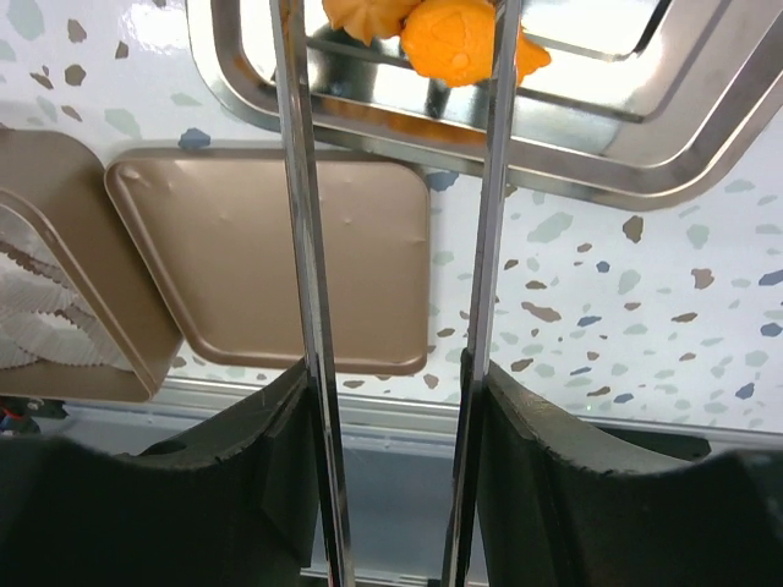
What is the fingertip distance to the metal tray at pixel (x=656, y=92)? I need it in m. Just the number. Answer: 0.178
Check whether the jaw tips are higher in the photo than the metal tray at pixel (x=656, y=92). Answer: no
